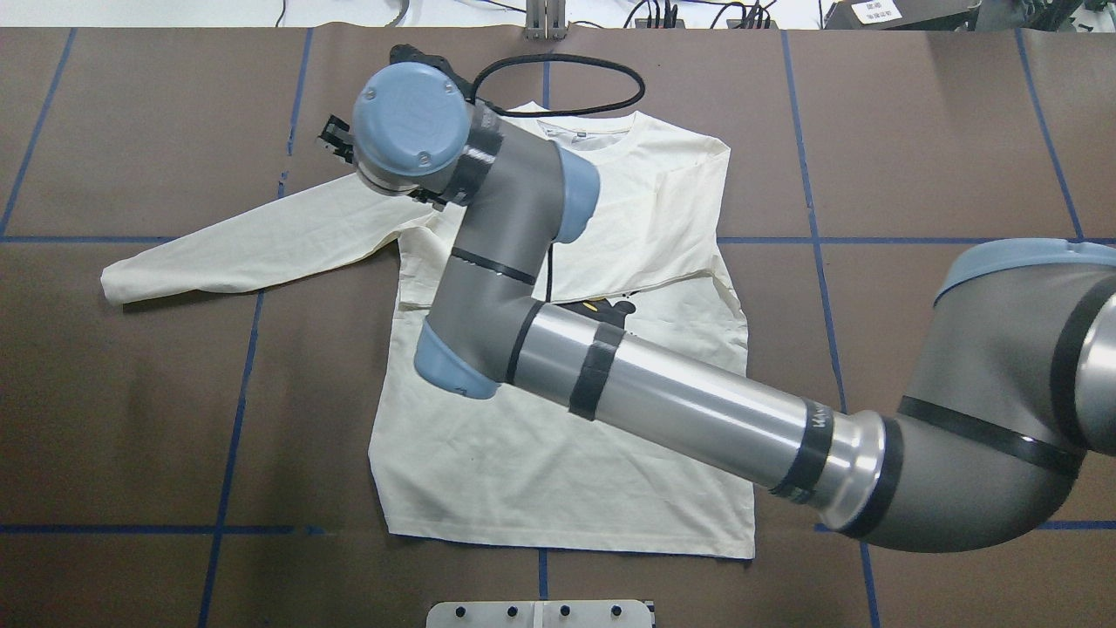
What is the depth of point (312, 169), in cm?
93.7
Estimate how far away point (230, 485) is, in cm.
76.9
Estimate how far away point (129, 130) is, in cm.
96.4
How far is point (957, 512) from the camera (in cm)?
40.7
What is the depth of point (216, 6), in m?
1.194
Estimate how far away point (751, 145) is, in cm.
96.8
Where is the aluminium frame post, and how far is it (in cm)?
(545, 19), 99.0 cm
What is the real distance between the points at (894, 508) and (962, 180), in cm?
73.6
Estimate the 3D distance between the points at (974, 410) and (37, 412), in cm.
104.0
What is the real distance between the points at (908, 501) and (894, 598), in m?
0.420
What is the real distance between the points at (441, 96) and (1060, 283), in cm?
42.8
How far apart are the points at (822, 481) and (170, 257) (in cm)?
89.7
